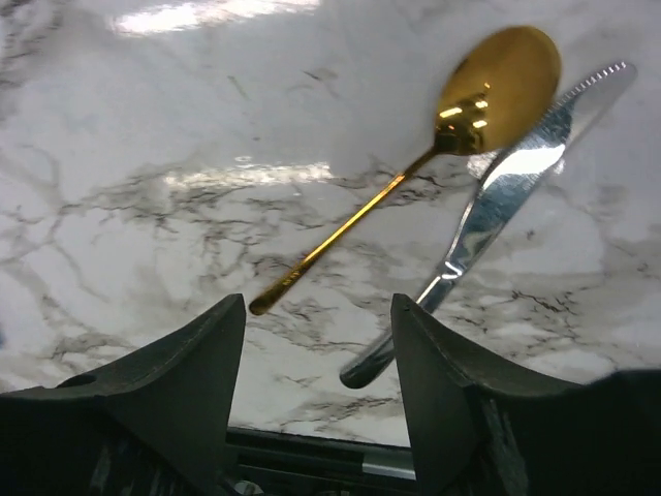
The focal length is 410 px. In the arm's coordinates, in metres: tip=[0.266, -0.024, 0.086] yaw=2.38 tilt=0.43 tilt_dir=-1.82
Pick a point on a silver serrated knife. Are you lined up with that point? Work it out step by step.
Silver serrated knife: at (520, 167)
Where the gripper would land: (352, 220)
Error right in the image ≈ 0.076 m
Error up in the image ≈ 0.034 m
Image right, in the arm's axes = (cos(yaw), sin(yaw)) = (cos(2.38), sin(2.38)) = (-0.724, 0.690)
Image up, in the arm's axes = (-sin(yaw), cos(yaw)) = (-0.690, -0.724)
Move = error right × image right + error up × image up = 0.076 × (-0.724, 0.690) + 0.034 × (-0.690, -0.724) = (-0.078, 0.028) m
New position = tip + move = (0.266, -0.024) + (-0.078, 0.028) = (0.188, 0.004) m
Length of the move = √((-0.078)² + 0.028²) = 0.083 m
Lined up (within 0.02 m)? 0.083 ≥ 0.02, so no
